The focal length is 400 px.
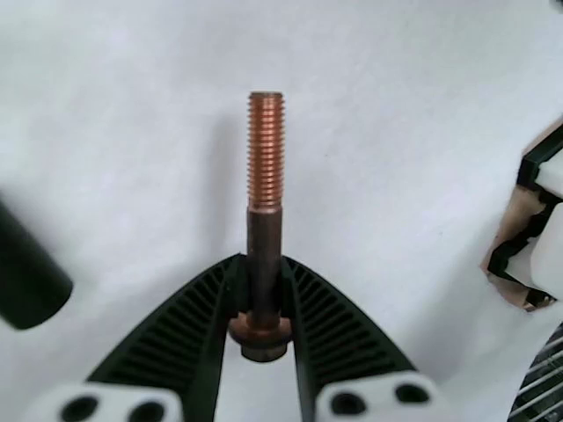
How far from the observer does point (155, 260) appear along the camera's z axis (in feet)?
0.45

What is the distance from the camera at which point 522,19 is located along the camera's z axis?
0.15 m

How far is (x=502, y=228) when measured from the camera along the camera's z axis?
20.3cm

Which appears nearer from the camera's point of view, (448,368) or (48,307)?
(48,307)

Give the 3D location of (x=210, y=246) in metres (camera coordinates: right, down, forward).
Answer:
(-0.026, 0.013, 0.142)

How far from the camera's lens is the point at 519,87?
170mm

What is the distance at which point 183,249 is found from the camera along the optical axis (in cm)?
13.8

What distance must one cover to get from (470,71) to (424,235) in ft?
0.23

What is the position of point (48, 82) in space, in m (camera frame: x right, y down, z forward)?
(-0.061, -0.033, 0.105)

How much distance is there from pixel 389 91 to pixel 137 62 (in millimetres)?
86

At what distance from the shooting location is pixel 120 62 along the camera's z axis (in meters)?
0.11

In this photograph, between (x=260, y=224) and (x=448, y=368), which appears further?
(x=448, y=368)

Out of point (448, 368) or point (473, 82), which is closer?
point (473, 82)

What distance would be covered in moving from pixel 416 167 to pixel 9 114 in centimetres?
14.1

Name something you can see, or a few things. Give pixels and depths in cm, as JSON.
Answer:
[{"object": "white table", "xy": [132, 105], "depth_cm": 11.4}, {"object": "copper bolt", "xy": [265, 175], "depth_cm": 11.0}]

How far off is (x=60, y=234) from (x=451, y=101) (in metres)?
0.15

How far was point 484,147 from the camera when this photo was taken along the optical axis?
0.17 meters

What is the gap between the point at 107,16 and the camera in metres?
0.10
